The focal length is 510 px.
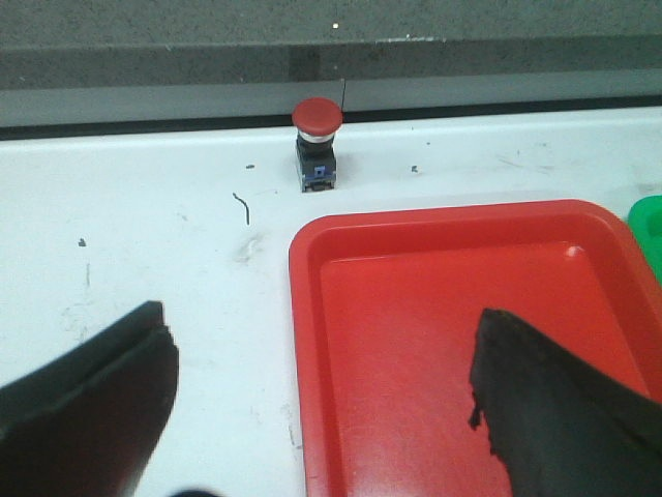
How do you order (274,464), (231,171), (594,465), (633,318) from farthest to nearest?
(231,171) > (633,318) > (274,464) > (594,465)

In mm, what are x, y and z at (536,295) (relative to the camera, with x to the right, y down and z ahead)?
(154, 53, 384)

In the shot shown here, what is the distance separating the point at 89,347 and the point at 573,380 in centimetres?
7.7

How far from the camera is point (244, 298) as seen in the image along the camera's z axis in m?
0.373

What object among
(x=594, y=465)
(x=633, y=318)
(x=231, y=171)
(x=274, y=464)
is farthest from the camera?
(x=231, y=171)

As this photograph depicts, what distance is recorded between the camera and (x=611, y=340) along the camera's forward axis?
0.366 m

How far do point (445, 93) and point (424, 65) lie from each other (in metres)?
0.058

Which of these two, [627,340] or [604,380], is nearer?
[604,380]

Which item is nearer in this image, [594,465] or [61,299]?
[594,465]

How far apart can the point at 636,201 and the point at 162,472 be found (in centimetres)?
42.6

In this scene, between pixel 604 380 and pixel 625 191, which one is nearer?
pixel 604 380

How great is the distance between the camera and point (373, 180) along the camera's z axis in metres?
0.444

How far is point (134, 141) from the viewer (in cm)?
45.5

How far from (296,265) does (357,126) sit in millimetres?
181

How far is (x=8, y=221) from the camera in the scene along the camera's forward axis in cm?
40.1

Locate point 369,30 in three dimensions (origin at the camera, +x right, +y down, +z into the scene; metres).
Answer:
(0.030, -0.156, 0.408)

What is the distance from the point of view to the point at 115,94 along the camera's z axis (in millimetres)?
422

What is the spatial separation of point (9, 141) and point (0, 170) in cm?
3.3

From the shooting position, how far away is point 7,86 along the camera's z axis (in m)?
0.400

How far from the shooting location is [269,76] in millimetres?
417

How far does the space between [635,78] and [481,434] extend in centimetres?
37.2

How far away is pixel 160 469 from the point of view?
307 millimetres

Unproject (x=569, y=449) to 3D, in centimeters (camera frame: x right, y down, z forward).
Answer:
(3.6, 3.4, 7.7)
